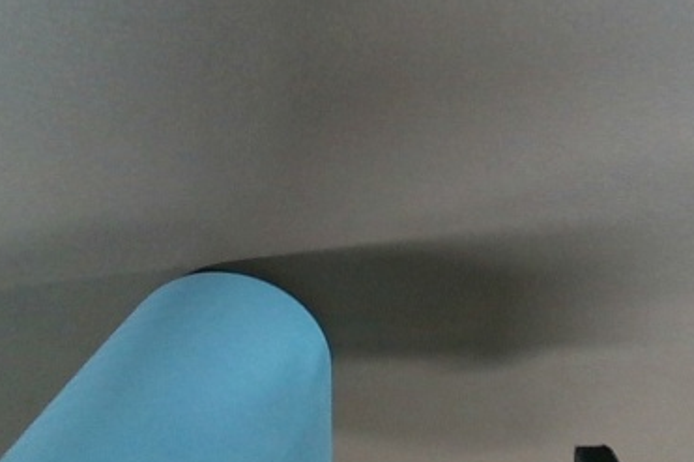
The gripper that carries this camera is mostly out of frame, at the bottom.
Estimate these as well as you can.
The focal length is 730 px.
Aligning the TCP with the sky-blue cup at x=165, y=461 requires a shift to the left.
